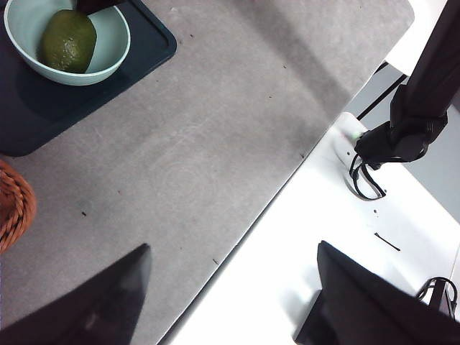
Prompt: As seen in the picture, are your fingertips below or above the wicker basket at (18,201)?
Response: The fingertips appear below the wicker basket at (18,201) in the picture.

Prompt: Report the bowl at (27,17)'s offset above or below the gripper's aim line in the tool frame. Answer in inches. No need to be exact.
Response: For the arm to point straight at the bowl at (27,17), its up/down shift in gripper coordinates is 4 inches up.

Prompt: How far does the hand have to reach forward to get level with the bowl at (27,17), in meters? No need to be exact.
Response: Around 0.28 meters forward.

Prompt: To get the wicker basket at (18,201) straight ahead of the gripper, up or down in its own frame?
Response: In the gripper's own frame, pointing straight at the wicker basket at (18,201) requires the gripper to move down.

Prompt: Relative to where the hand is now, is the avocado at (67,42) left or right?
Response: Easy: left.

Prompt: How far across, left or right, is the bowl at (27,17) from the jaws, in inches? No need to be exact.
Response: Roughly 9 inches to the left for the bowl at (27,17).

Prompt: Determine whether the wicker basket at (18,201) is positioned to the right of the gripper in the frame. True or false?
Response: False.

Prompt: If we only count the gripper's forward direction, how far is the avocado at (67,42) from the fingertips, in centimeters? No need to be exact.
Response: 27 centimeters along the approach axis.

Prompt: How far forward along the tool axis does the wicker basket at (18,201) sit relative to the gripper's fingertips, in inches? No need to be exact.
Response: Roughly 6 inches ahead of the tips.

